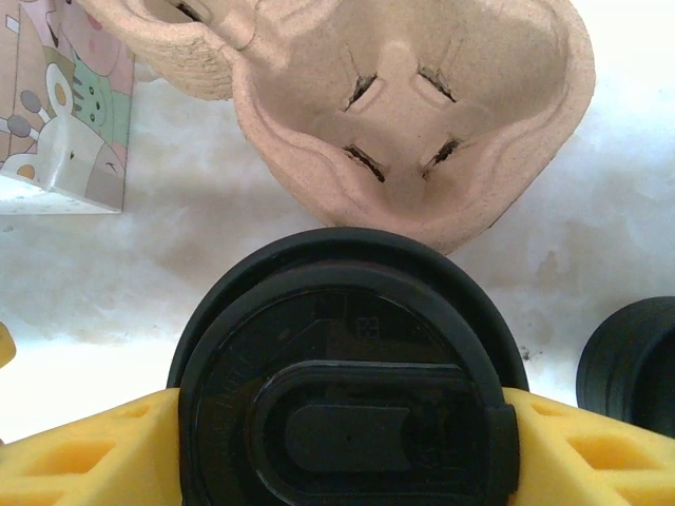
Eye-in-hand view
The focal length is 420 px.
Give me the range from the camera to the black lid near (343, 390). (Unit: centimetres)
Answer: 8.1cm
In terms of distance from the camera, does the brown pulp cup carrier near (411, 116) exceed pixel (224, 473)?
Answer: Yep
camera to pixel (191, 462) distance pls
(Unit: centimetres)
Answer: 8.4cm
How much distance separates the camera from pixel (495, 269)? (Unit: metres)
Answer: 0.203m
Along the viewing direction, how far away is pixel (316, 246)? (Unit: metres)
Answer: 0.094m
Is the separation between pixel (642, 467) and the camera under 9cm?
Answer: Yep
